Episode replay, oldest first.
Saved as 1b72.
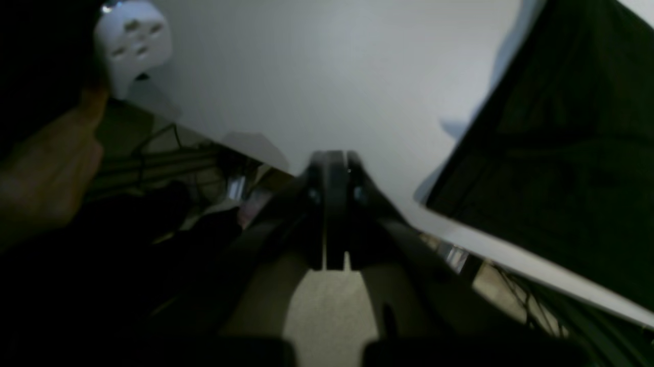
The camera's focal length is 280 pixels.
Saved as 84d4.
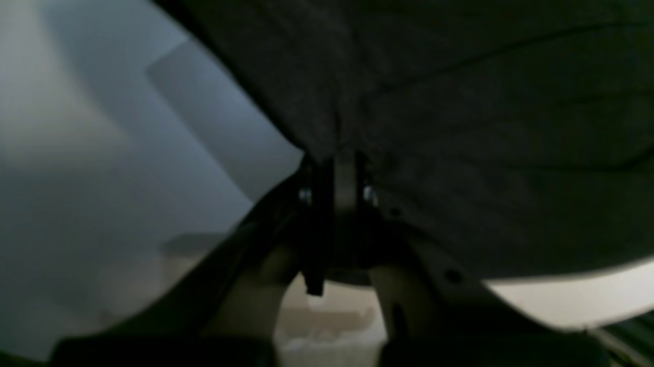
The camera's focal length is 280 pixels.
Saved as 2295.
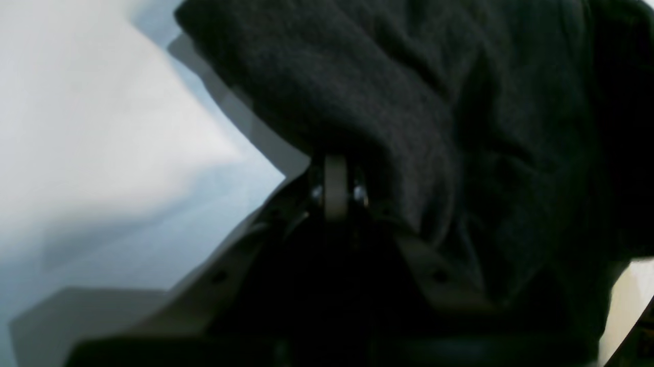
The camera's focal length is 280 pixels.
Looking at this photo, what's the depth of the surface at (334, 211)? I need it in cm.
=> Maybe 9.6 cm.
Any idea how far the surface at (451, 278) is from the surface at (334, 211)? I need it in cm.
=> Approximately 4.4 cm.
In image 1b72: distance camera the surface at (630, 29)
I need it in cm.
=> Depth: 20.2 cm.
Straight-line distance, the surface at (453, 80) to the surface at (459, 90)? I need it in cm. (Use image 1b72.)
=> Just about 0.9 cm.
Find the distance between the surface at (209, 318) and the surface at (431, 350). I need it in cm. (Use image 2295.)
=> It comes to 4.0 cm.
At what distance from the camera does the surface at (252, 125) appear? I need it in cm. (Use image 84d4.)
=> Approximately 17.0 cm.
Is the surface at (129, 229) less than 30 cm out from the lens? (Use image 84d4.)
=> Yep.
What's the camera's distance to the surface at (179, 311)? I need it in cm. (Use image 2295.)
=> I'd estimate 5.4 cm.
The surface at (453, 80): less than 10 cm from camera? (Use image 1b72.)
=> Nope.
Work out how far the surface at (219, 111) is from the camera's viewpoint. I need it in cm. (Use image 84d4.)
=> Maybe 17.0 cm.
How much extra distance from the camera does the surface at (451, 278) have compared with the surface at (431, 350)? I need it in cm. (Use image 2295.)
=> Around 2.3 cm deeper.
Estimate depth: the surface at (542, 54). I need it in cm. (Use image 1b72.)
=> Depth: 21.3 cm.
